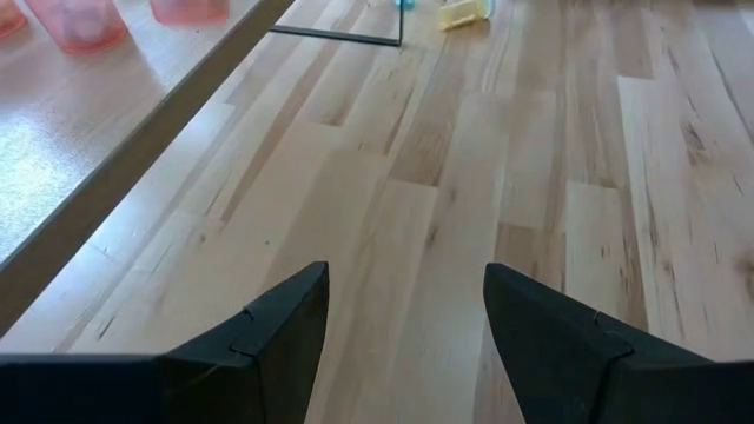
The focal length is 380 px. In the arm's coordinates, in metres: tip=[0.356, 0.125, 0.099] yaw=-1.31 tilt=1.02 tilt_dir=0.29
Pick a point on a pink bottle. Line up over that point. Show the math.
Pink bottle: at (85, 25)
Spot straight below the gripper: (409, 384)
Offset right in the image ≈ -0.103 m
Offset up in the image ≈ 0.069 m
Image right, in the arm's axes = (cos(yaw), sin(yaw)) = (cos(-1.31), sin(-1.31)) = (0.258, -0.966)
Image up, in the arm's axes = (-sin(yaw), cos(yaw)) = (0.966, 0.258)
Move = offset right · image right + offset up · image up = -0.103 · (0.258, -0.966) + 0.069 · (0.966, 0.258) = (0.040, 0.117) m
Goal = tip + move = (0.356, 0.125) + (0.040, 0.117) = (0.396, 0.242) m
Distance to move = √(0.040² + 0.117²) = 0.124 m
Already lined up (within 0.02 m)? 0.124 ≥ 0.02, so no
